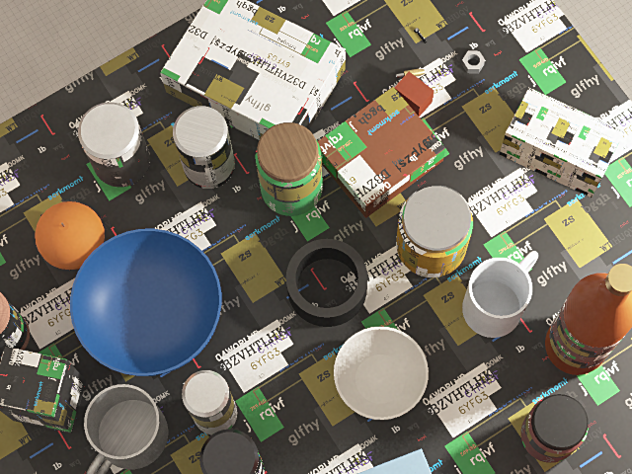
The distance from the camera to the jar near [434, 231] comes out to 5 feet.
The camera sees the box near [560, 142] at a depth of 6 feet.
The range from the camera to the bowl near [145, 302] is 6 feet.
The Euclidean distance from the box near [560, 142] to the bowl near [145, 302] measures 2 feet.
